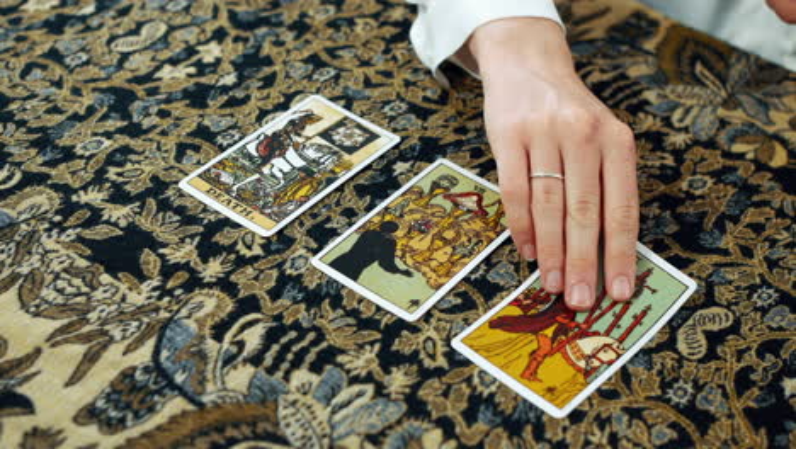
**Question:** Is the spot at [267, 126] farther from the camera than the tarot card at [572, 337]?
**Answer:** Yep.

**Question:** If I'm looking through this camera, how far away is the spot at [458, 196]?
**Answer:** 72.8cm.

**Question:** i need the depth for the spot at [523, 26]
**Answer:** 73.1cm.

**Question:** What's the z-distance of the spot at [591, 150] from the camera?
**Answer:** 67.3cm.

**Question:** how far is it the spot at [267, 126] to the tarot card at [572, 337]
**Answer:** 23.6cm.

